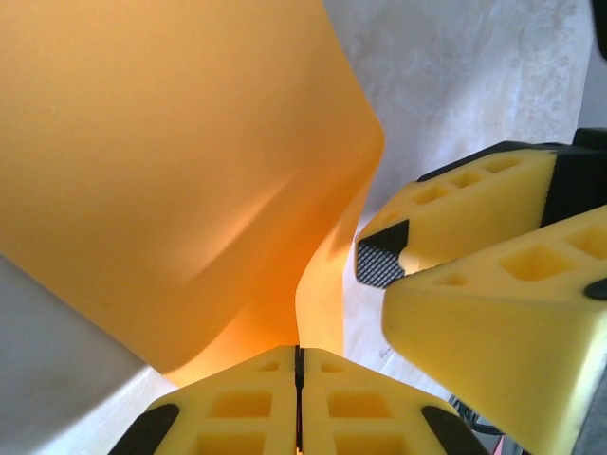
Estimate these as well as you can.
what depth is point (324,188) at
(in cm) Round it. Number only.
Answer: 13
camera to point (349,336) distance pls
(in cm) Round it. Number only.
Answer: 17
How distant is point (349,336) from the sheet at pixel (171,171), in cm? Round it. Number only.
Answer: 11
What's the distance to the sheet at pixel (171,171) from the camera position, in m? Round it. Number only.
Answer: 0.09
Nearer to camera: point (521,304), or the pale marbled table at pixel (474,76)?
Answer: point (521,304)
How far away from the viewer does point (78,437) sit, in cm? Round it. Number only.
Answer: 9
